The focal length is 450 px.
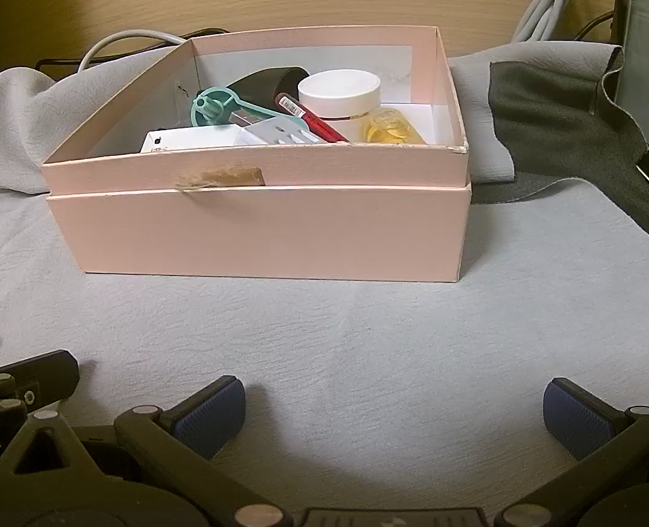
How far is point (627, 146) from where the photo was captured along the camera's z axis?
249mm

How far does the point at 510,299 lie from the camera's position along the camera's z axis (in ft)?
0.599

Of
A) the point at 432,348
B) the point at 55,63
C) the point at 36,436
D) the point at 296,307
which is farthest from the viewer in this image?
the point at 55,63

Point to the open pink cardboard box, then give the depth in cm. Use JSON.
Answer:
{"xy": [264, 235], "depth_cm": 19.1}

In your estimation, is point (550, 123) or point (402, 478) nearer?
point (402, 478)

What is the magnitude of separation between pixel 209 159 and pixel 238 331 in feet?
0.232

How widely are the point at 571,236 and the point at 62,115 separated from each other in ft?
1.189

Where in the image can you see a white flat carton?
(185, 140)

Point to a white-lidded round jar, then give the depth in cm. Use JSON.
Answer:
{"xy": [339, 97], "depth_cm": 26.0}

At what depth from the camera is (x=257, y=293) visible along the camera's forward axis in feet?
0.660

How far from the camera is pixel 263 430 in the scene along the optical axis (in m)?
0.146

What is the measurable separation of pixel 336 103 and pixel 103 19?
0.993 feet

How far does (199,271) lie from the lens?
210 mm

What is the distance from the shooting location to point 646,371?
0.454 feet

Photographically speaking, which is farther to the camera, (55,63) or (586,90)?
(55,63)

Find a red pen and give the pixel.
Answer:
(309, 119)

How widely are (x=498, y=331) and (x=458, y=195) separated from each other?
0.186 ft

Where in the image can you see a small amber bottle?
(388, 129)

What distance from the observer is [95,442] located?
7.7cm

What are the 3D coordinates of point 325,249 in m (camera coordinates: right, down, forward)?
(0.000, -0.006, 0.191)

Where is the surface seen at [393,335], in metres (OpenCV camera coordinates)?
(0.027, 0.028, 0.175)

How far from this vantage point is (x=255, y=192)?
177 mm
